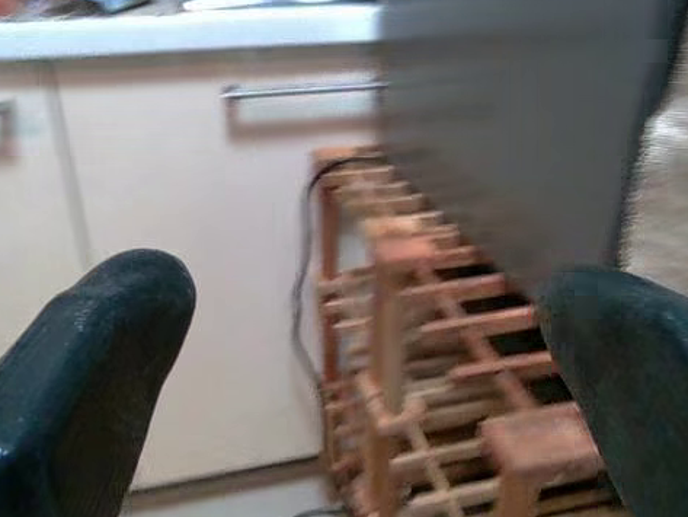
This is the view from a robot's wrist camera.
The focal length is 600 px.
how about point [342, 335], is it farther than 1000 millimetres from the camera
Write 1 for yes and 0 for no.
0
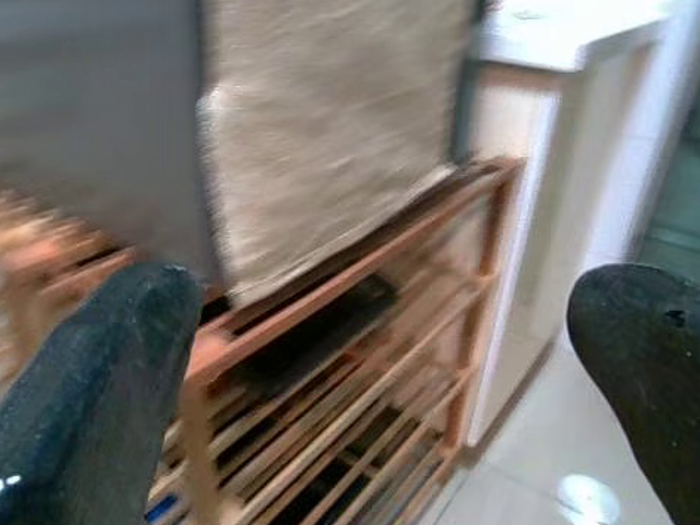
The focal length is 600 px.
how about point [637, 417], is it farther than 40 millimetres from the camera
Write 1 for yes and 0 for no.
1
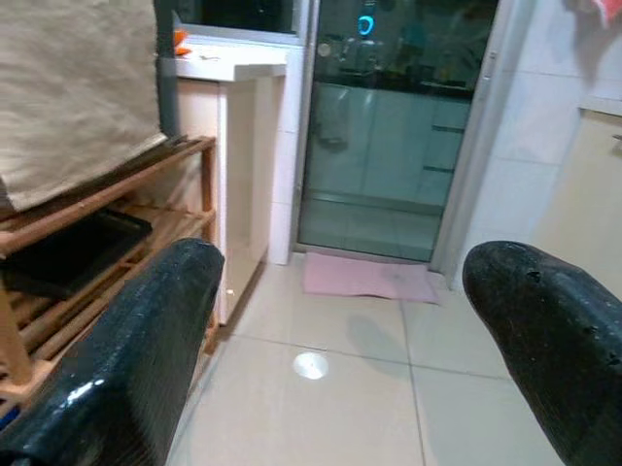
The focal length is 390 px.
how about point [304, 355], is it farther than 2000 millimetres from the camera
Write 1 for yes and 0 for no.
0
